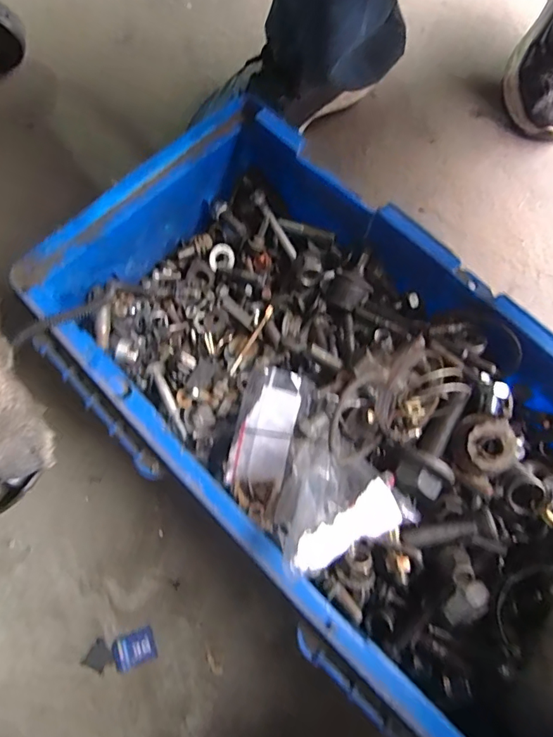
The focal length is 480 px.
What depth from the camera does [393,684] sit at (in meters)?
0.254

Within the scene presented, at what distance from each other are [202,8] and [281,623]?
69.1cm

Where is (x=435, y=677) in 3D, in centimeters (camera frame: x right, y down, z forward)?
(9.6, 18.8, 31.0)

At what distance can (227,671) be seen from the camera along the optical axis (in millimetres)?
394

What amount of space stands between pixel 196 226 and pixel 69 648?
1.189 ft

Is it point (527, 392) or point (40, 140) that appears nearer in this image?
point (527, 392)

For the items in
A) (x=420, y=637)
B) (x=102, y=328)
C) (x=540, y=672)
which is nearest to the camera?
(x=540, y=672)

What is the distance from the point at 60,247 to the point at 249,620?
327 mm

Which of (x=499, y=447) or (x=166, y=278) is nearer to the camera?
(x=499, y=447)

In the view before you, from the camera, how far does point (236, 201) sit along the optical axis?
15.91 inches

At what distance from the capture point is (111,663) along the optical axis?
0.386 m

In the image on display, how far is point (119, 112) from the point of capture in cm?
52.6

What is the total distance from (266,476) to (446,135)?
461mm

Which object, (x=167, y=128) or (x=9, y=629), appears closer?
(x=9, y=629)

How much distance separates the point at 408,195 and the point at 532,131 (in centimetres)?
16.4

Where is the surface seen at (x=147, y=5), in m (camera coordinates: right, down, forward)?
(-0.163, -0.459, 0.567)

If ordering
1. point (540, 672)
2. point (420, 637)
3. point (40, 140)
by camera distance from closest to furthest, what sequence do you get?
point (540, 672) → point (420, 637) → point (40, 140)

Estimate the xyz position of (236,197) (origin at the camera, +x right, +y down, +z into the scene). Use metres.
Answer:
(-0.036, -0.150, 0.405)

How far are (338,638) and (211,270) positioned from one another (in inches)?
10.83

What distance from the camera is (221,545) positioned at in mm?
414

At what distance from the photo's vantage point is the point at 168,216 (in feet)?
1.198

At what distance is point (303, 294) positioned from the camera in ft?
1.240

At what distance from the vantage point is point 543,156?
550mm
